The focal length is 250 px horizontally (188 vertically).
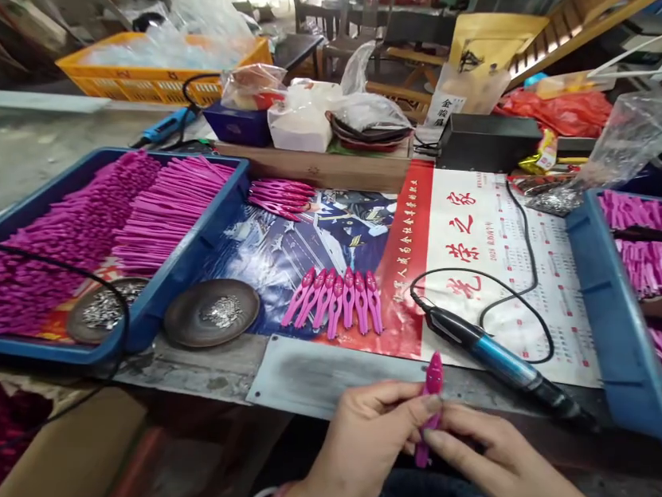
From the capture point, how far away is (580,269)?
13.93 inches

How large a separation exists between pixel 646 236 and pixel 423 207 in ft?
0.991

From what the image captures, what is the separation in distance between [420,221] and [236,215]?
0.335m

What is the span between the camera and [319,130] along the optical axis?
1.309ft

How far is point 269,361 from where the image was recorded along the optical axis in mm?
303

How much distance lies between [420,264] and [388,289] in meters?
0.080

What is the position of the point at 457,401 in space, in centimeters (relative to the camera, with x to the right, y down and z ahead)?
(14.6, 23.3, 26.9)

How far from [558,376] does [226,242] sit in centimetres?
52.3

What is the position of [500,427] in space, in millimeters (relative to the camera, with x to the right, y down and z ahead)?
(135, 187, 181)

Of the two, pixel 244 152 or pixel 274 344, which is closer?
pixel 274 344

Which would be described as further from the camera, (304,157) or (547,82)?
(547,82)

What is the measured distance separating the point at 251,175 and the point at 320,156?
14.7 centimetres

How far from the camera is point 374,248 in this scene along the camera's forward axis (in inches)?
16.24

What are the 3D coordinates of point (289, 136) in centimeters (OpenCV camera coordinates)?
(-6.2, -23.3, 41.2)

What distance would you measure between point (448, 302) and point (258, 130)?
45.1 cm

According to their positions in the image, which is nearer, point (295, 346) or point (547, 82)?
point (295, 346)

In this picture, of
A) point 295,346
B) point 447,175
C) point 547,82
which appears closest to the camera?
point 295,346

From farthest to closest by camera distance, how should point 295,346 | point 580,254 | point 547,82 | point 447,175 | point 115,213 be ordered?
point 547,82 → point 447,175 → point 115,213 → point 580,254 → point 295,346

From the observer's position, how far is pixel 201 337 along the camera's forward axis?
12.99 inches

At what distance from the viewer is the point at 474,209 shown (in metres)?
0.460

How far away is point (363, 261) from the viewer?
396mm

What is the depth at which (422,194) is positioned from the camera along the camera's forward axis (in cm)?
48.9

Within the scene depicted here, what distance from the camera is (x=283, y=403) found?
0.899ft
